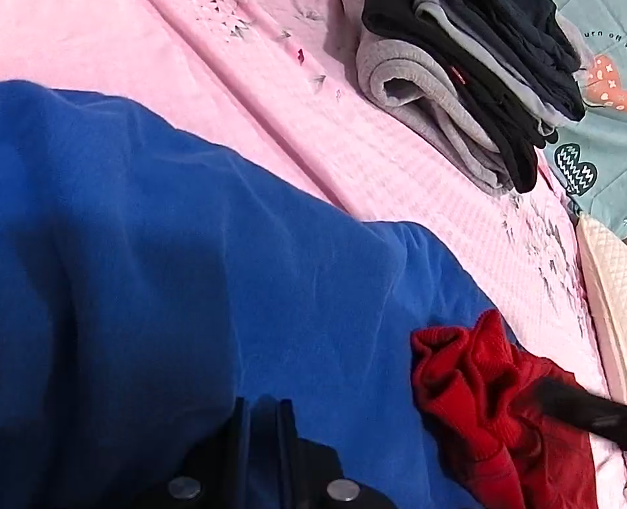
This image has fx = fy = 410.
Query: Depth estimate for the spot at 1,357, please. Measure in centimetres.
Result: Maybe 5.7 cm.
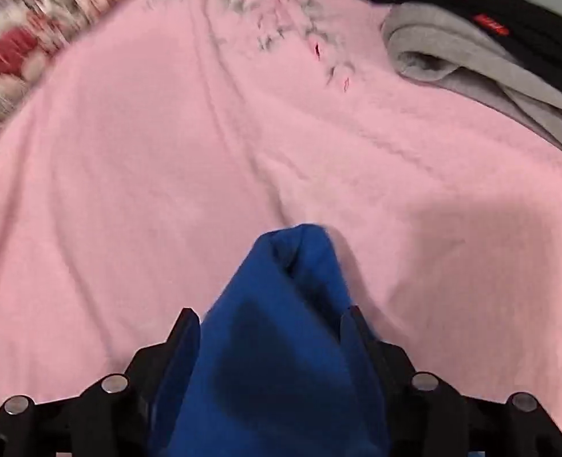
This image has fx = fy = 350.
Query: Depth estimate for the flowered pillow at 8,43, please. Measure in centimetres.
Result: Maybe 25.5 cm.
